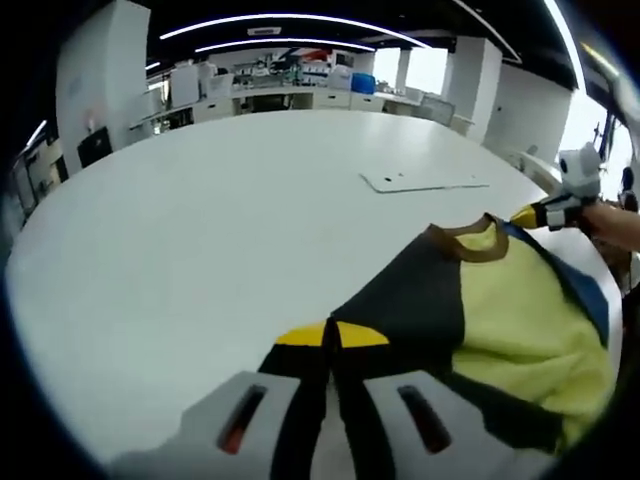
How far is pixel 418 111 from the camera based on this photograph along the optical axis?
2.138 meters

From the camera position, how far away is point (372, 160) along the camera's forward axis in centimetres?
34.4

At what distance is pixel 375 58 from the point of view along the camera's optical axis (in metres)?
4.820

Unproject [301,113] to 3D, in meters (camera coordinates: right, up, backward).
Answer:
(-0.094, 0.420, -0.640)

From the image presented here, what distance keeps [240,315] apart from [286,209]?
12.6 cm

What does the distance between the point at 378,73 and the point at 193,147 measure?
706.8cm

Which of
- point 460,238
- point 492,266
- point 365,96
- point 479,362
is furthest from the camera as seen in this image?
point 365,96

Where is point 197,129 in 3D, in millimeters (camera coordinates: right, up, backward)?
(-429, 344, -527)

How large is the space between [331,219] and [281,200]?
0.214ft

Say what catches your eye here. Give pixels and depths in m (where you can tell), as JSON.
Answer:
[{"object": "yellow garment", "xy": [510, 320]}, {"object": "brown collar", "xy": [470, 245], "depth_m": 0.186}, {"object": "thin white sheet", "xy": [420, 182], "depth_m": 0.297}, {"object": "large round white table", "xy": [200, 220], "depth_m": 0.203}]

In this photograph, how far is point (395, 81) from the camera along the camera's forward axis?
4.779 meters

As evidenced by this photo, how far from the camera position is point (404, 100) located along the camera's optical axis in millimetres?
2302

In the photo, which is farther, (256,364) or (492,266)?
(492,266)

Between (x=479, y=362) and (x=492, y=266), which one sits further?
(x=492, y=266)

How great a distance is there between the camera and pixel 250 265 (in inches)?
6.49

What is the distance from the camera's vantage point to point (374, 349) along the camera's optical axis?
0.084 metres

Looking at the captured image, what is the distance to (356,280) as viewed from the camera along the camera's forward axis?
162mm

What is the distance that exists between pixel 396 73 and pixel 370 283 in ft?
22.388
